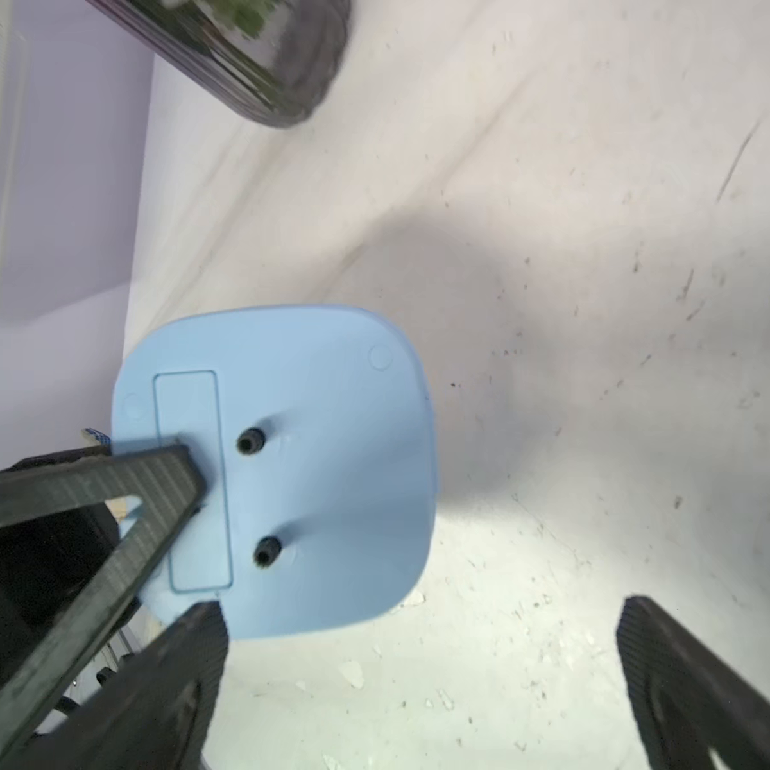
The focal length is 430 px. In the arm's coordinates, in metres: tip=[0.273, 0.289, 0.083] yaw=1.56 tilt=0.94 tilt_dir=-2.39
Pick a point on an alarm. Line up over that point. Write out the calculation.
Alarm: at (314, 467)
Going straight down, the gripper lands at: (557, 566)
Offset right in the image ~ -0.033 m
Offset up in the image ~ 0.031 m
Image right, in the arm's axes = (cos(yaw), sin(yaw)) = (cos(1.56), sin(1.56)) = (0.011, 1.000)
Image up, in the arm's axes = (-sin(yaw), cos(yaw)) = (-1.000, 0.011)
Move = offset right * image right + offset up * image up = -0.033 * (0.011, 1.000) + 0.031 * (-1.000, 0.011) = (-0.031, -0.033) m
Goal = tip + move = (0.273, 0.289) + (-0.031, -0.033) = (0.242, 0.256) m
Distance to move = sqrt((-0.031)**2 + (-0.033)**2) = 0.045 m
Lined up before moving (within 0.02 m)? 0.045 >= 0.02, so no
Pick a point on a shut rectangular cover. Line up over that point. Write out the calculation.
Shut rectangular cover: at (201, 546)
Going straight down, the gripper lands at: (557, 566)
Offset right in the image ~ -0.059 m
Offset up in the image ~ 0.010 m
Image right, in the arm's axes = (cos(yaw), sin(yaw)) = (cos(1.56), sin(1.56)) = (0.011, 1.000)
Image up, in the arm's axes = (-sin(yaw), cos(yaw)) = (-1.000, 0.011)
Move = offset right * image right + offset up * image up = -0.059 * (0.011, 1.000) + 0.010 * (-1.000, 0.011) = (-0.011, -0.059) m
Goal = tip + move = (0.273, 0.289) + (-0.011, -0.059) = (0.262, 0.230) m
Distance to move = sqrt((-0.011)**2 + (-0.059)**2) = 0.060 m
Lined up before moving (within 0.02 m)? 0.060 >= 0.02, so no
